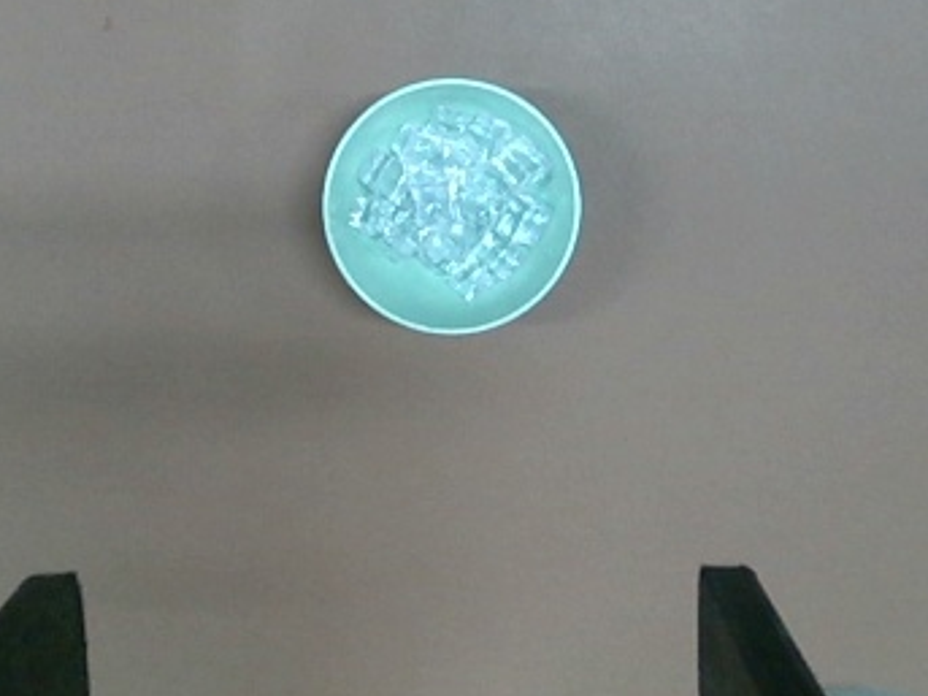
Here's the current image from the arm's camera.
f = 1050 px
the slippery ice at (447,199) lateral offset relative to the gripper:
right by 0.8 cm
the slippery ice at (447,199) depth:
57.4 cm
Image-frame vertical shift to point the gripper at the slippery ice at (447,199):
up
